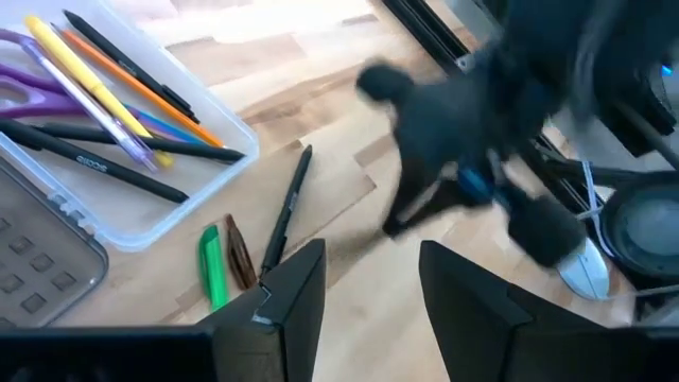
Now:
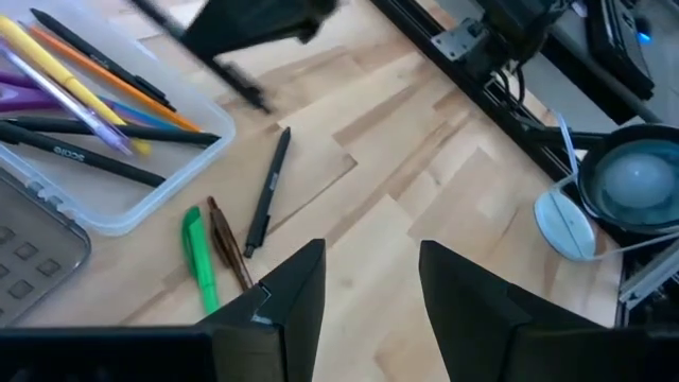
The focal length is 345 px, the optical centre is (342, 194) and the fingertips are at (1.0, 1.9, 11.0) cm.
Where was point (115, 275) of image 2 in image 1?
[130, 292]
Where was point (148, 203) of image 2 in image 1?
[168, 220]
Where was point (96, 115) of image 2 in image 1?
[121, 125]
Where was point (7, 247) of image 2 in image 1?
[24, 258]
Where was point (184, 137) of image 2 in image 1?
[206, 152]
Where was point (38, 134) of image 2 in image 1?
[61, 141]
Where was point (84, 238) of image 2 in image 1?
[102, 254]
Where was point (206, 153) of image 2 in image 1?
[229, 170]
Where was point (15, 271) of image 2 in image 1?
[29, 283]
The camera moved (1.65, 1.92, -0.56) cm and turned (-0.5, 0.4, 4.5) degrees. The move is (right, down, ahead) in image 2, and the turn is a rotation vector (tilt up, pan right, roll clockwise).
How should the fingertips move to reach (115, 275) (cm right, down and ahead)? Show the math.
In image 1: (130, 292)
Lens distortion: small
With the camera's turn undone = (130, 292) rotated by (0.5, -0.4, -4.5) degrees = (135, 306)
Disparity in y = 306 − 275 = 31 px
Pixels from centre = 306 − 194 = 112 px
Depth = (focal length × move down − pixels from centre × move ahead) / disparity = (345 × 1.92 − 112 × (-0.56)) / 31 = (662.4 − (-62.72)) / 31 = 725.12 / 31 = 23.4 cm
Right of the camera ≈ -15.6 cm
Down from the camera ≈ 5.6 cm
Offset = (right, down, depth) − fingertips = (-15.6, 5.6, 23.4) − (1.0, 1.9, 11.0) = (-16.6, 3.7, 12.4) cm
If I closed now, would that point be between the fingertips? no
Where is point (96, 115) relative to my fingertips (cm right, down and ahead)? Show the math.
In image 1: (121, 125)
Lens distortion: small
With the camera's turn undone = (121, 125) rotated by (0.5, -0.4, -4.5) degrees = (112, 139)
Disparity in y = 139 − 115 = 24 px
Pixels from centre = 139 − 194 = -55 px
Depth = (focal length × move down − pixels from centre × move ahead) / disparity = (345 × 1.92 − (-55) × (-0.56)) / 24 = (662.4 − 30.8) / 24 = 631.6 / 24 = 26.3 cm
Right of the camera ≈ -19.1 cm
Down from the camera ≈ -6.1 cm
Offset = (right, down, depth) − fingertips = (-19.1, -6.1, 26.3) − (1.0, 1.9, 11.0) = (-20.1, -8.0, 15.3) cm
If I closed now, would that point be between the fingertips? no
